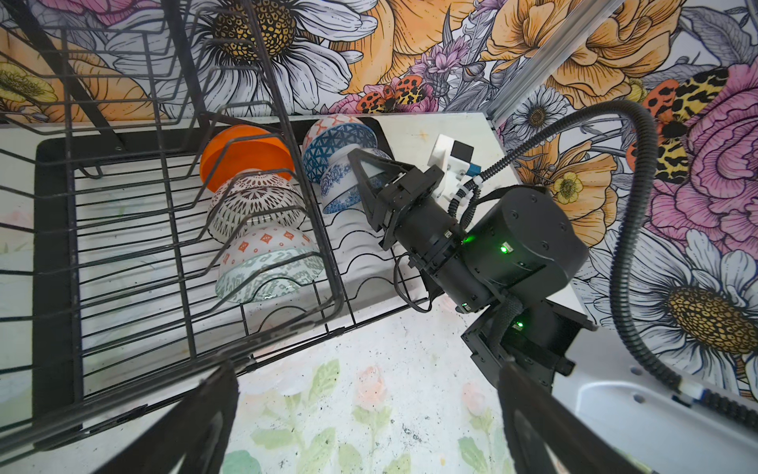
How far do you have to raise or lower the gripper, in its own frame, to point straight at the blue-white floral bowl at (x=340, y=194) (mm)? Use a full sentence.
In the gripper's own frame, the vertical correction needed to align with the blue-white floral bowl at (x=340, y=194) is 29 mm down.
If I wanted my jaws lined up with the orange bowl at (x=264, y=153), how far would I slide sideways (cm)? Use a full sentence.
The off-center distance of the orange bowl at (x=264, y=153) from the gripper centerline is 12.1 cm to the left.
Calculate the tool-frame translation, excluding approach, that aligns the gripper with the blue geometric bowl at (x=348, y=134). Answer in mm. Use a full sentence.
The alignment correction needed for the blue geometric bowl at (x=348, y=134) in the end effector's frame is 23 mm to the left and 34 mm up.
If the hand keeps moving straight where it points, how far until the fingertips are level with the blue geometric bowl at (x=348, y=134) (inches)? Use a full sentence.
Along where the gripper points, the separation between its tips and the blue geometric bowl at (x=348, y=134) is 12.2 in.
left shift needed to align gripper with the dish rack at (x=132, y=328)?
yes
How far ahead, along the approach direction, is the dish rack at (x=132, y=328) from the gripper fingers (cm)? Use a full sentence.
Along where the gripper points, the separation between its tips and the dish rack at (x=132, y=328) is 16.4 cm.
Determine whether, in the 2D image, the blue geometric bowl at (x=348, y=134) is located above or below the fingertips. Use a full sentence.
The blue geometric bowl at (x=348, y=134) appears above the fingertips in the 2D image.
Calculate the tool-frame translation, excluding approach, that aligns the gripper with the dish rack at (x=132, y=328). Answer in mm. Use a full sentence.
Aligning the claw with the dish rack at (x=132, y=328) in the gripper's frame takes 264 mm to the left and 142 mm down.
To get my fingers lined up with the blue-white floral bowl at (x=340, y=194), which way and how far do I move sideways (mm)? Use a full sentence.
Measured left/right from the fingertips, the blue-white floral bowl at (x=340, y=194) sits 33 mm to the left.
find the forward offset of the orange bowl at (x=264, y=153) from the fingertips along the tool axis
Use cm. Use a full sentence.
To be level with the orange bowl at (x=264, y=153), the gripper must still advance 26.3 cm.
